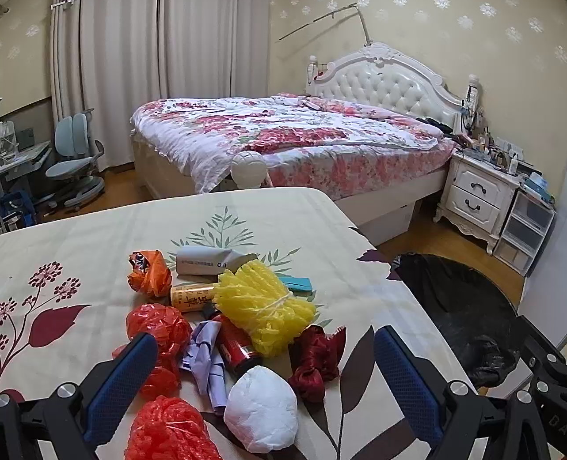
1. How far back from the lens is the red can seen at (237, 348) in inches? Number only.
7.1
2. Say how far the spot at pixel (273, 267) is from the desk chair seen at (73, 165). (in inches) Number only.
89.6
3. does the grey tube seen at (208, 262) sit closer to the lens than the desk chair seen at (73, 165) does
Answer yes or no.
Yes.
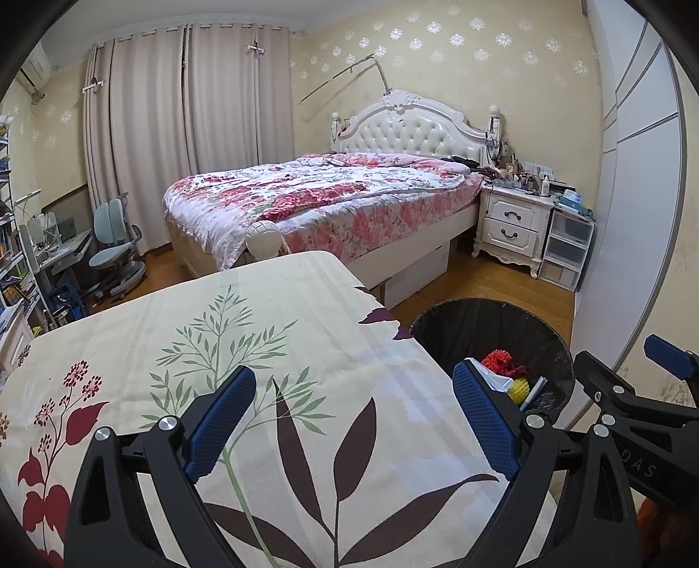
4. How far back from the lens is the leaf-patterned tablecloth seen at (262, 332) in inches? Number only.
11.4
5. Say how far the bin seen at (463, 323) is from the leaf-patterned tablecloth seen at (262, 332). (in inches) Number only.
13.3
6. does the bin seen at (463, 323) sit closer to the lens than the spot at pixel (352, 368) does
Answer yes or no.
No.
